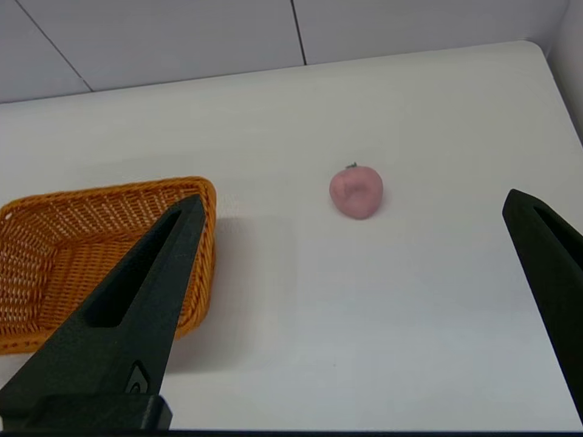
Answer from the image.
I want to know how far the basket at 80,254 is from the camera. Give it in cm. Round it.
approximately 56 cm
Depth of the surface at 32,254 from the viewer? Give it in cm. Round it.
approximately 54 cm
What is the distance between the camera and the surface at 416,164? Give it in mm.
approximately 531 mm
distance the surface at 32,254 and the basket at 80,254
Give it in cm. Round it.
approximately 5 cm
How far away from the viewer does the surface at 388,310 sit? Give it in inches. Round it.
approximately 17 in
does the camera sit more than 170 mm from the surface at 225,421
yes
